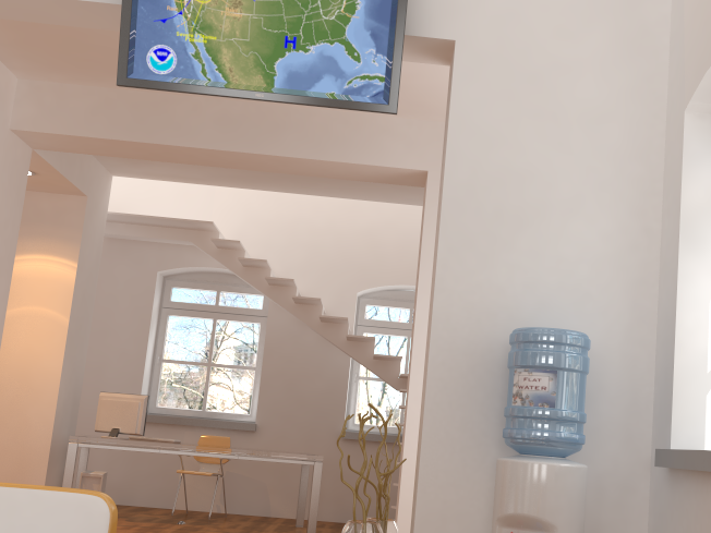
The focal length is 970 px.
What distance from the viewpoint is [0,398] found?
9.16m

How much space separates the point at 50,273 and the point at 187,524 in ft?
8.85

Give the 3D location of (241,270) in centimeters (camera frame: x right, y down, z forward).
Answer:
(-122, 5, 1061)

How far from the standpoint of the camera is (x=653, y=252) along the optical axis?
477 centimetres

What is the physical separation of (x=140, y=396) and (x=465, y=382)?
17.1 ft

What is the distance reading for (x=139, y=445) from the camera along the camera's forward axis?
28.7ft

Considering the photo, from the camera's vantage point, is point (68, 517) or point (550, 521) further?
point (550, 521)

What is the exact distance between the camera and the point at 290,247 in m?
11.3

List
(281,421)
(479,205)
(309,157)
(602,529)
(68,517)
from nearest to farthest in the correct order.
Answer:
(68,517), (602,529), (479,205), (309,157), (281,421)

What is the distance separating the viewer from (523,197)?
4824mm

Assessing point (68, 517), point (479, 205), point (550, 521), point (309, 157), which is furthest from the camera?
point (309, 157)

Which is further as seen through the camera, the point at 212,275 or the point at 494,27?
the point at 212,275

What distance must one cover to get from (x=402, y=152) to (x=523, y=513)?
3.84 meters

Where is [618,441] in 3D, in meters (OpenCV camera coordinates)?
(1.28, 0.85, 4.60)

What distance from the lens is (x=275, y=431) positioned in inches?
432

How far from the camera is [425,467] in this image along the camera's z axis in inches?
181

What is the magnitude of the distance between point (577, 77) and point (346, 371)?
261 inches

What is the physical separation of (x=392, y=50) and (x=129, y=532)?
205 inches

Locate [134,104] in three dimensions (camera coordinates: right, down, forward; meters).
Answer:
(-1.66, -1.23, 7.52)

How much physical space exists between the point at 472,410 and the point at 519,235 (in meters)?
0.90

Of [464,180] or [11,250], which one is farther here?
[11,250]

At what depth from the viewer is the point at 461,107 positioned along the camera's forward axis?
491cm

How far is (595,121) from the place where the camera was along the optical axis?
489 centimetres
